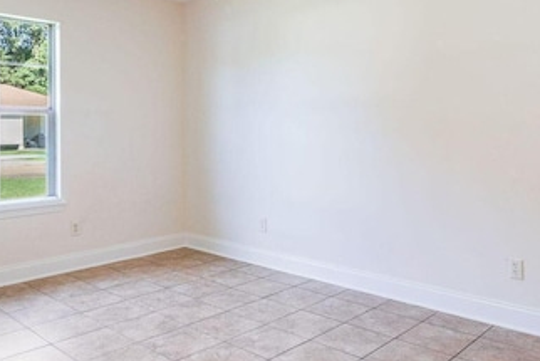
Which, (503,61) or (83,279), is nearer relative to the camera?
(503,61)

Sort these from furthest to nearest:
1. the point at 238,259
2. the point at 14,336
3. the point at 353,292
the point at 238,259 > the point at 353,292 > the point at 14,336

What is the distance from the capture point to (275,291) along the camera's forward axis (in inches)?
159

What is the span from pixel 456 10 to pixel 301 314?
2.27 meters

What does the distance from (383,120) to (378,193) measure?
1.81ft

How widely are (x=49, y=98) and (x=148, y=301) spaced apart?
200 centimetres

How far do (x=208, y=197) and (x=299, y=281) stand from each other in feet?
4.68

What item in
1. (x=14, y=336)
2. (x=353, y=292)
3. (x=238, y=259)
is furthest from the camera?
(x=238, y=259)

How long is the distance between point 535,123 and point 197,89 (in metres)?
3.23

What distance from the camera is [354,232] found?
4051 millimetres

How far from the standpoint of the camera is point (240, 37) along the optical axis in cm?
473

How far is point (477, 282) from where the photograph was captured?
3450 mm

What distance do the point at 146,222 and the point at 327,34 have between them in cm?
258

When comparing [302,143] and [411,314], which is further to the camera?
[302,143]

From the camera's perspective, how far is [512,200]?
3236 millimetres

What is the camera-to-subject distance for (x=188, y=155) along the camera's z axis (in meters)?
5.40

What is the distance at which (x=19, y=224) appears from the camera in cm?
425

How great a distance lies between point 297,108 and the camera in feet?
14.3

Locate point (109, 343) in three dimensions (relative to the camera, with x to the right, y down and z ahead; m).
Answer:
(-0.94, 0.94, 3.09)

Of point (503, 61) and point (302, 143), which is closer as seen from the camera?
point (503, 61)

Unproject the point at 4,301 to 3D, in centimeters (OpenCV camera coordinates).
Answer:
(-193, 86, 378)

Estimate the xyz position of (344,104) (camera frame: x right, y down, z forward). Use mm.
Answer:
(581, -600, 3999)

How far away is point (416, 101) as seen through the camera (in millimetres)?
3583
